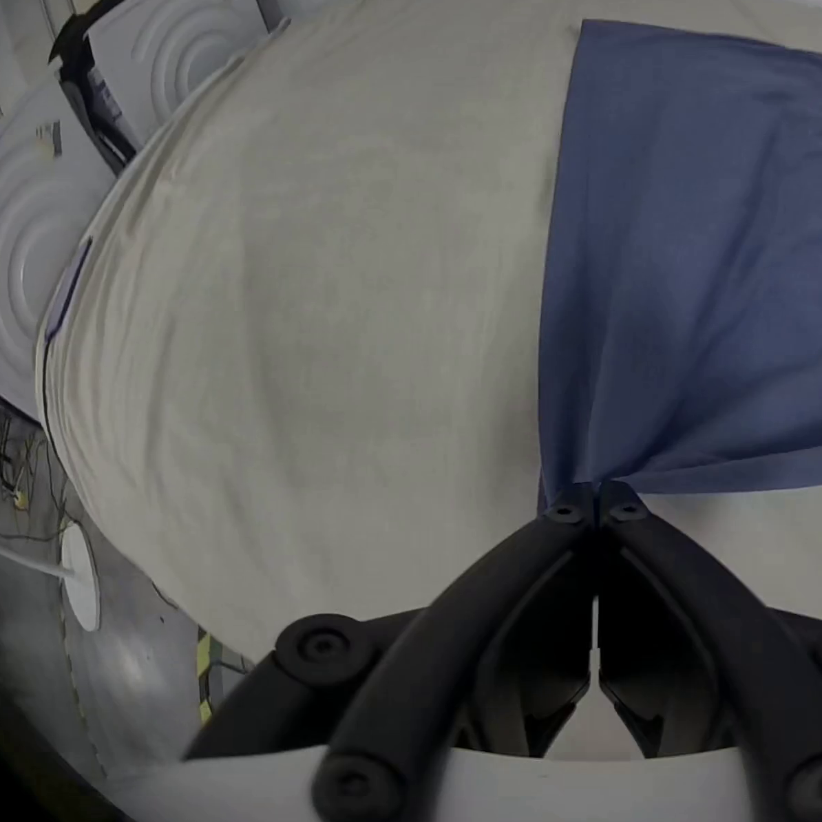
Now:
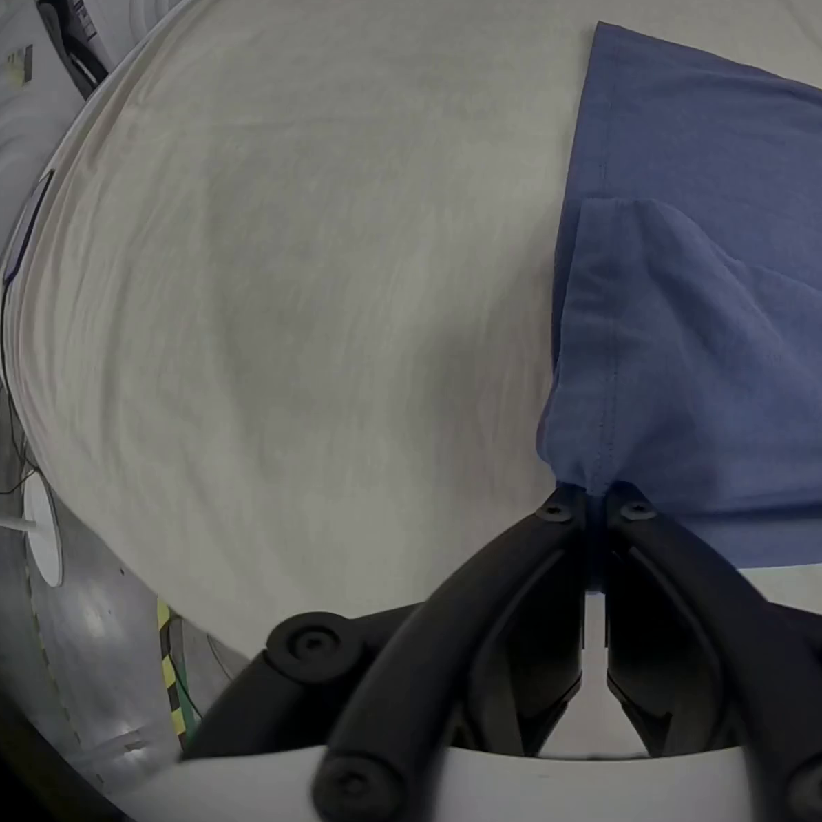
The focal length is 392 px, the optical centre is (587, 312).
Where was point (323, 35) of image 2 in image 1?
[334, 108]
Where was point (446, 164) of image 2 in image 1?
[449, 212]
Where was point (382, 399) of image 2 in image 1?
[400, 415]
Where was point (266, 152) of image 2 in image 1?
[292, 214]
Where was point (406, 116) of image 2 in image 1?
[412, 175]
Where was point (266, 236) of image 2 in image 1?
[296, 284]
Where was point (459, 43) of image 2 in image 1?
[455, 106]
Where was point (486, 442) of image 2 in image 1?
[491, 447]
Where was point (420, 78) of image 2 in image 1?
[423, 140]
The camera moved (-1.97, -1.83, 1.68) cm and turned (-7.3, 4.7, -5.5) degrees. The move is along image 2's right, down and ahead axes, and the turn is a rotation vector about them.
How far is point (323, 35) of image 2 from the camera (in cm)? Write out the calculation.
Match in image 1: (334, 108)
Lens distortion: too large to triangulate
Depth by eye ≈ 23.3 cm
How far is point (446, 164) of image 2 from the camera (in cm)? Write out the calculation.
Match in image 1: (449, 212)
Lens distortion: too large to triangulate
Depth by eye ≈ 19.1 cm
